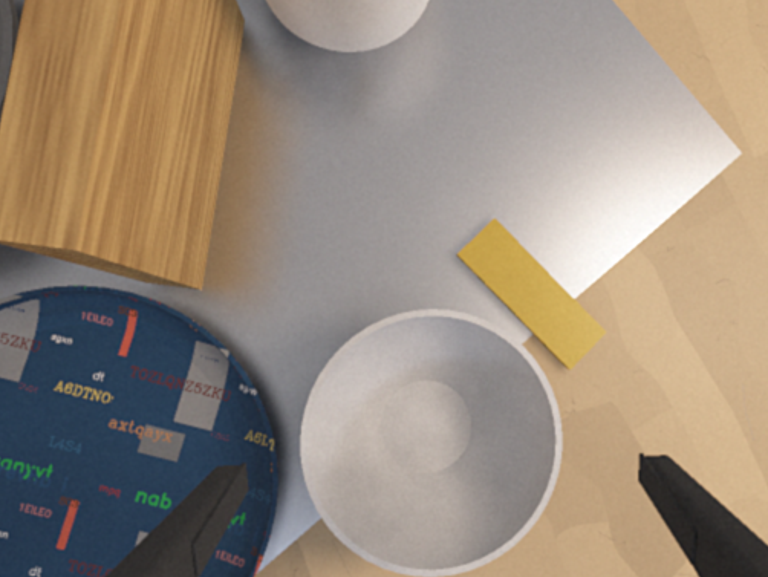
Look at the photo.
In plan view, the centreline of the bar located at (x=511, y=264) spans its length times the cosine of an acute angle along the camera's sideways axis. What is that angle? 46°
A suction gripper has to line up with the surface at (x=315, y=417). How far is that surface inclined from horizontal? 72°
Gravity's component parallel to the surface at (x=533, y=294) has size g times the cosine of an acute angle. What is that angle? 90°
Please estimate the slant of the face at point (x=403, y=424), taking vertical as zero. 90°
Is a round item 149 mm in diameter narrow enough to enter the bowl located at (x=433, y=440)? Nope
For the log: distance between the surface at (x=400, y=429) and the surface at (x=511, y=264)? 75 mm
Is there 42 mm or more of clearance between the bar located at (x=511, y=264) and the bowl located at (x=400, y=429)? Nope
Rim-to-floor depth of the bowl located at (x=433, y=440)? 35 mm
